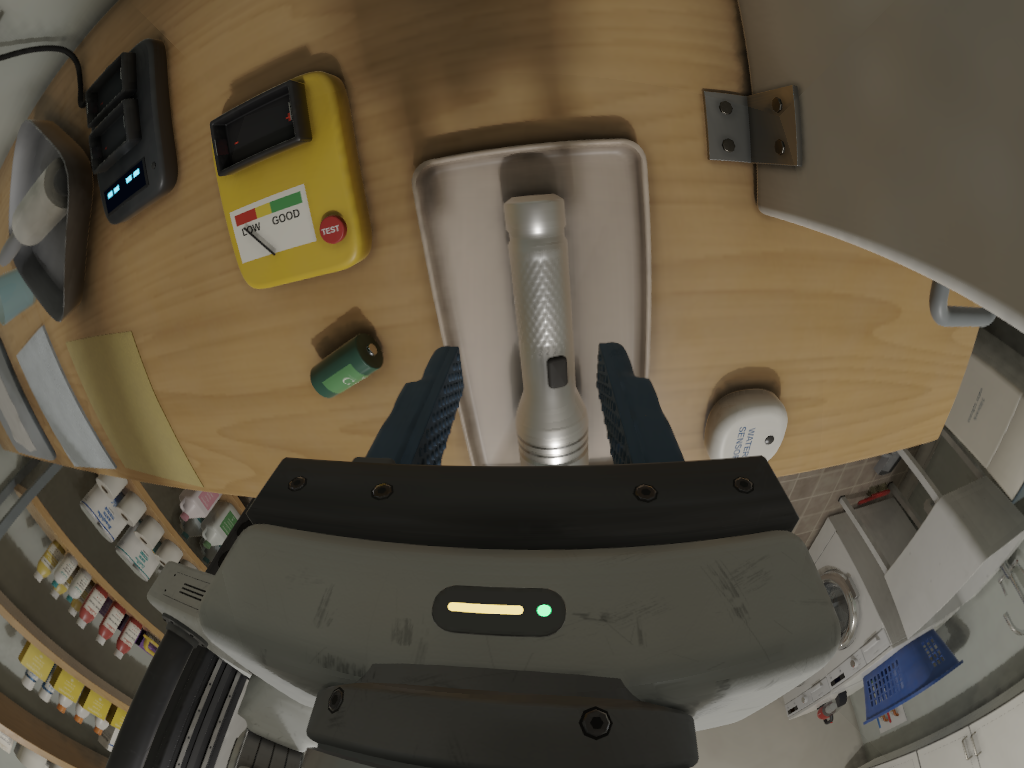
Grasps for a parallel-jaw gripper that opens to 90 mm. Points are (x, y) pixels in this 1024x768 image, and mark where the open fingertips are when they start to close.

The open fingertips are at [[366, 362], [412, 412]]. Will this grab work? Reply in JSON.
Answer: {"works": false, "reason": "finger_hits_object"}

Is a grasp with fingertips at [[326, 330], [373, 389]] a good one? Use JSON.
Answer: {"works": true}

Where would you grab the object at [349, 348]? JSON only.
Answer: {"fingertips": [[329, 332], [371, 386]]}

